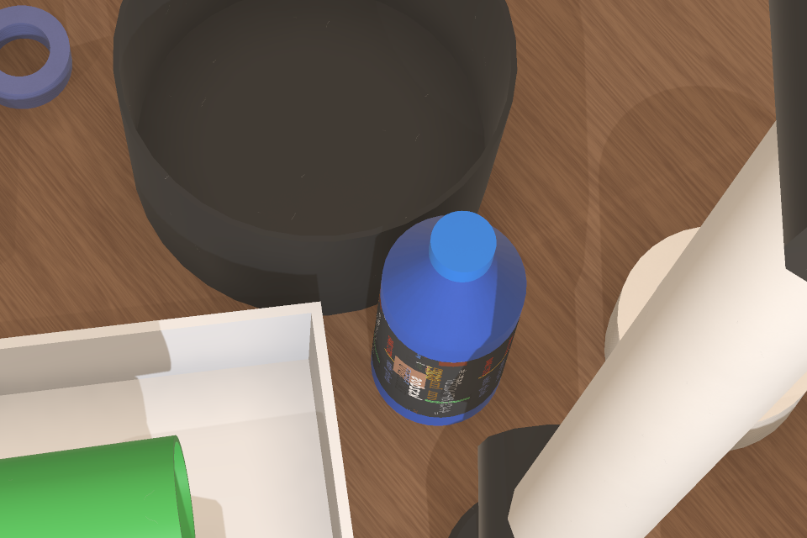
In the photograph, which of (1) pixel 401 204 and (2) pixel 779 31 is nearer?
(2) pixel 779 31

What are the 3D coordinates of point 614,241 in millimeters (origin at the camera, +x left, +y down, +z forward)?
(-113, -15, 1246)

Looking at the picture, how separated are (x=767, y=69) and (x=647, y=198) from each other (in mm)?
105

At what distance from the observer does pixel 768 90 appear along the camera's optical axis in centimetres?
128.3

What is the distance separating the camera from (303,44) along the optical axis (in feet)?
4.173

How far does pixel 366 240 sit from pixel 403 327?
53mm

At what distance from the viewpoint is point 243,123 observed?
4.112ft

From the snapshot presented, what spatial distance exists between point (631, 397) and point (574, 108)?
1.539 ft

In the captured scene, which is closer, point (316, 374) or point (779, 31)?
point (779, 31)

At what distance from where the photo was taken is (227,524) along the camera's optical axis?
1.176 m

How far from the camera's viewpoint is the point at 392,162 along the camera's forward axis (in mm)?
1250

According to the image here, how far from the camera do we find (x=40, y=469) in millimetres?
1062

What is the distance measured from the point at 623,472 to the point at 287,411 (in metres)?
0.355

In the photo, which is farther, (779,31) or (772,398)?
(772,398)

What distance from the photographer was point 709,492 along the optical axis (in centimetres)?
120.0

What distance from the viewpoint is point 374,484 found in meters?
1.191

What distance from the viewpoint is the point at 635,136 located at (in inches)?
49.93

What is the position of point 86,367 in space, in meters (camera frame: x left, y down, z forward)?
(0.160, 0.050, 1.171)

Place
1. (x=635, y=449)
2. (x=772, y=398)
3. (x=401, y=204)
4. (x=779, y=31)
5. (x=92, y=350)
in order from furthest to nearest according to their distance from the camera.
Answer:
(x=401, y=204)
(x=92, y=350)
(x=635, y=449)
(x=772, y=398)
(x=779, y=31)

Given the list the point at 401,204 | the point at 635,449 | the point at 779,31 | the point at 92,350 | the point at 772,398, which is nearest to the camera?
the point at 779,31

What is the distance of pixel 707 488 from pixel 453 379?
0.161 m

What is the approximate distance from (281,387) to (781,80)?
2.018 feet

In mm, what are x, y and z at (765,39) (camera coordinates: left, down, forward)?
(-202, -128, 1294)
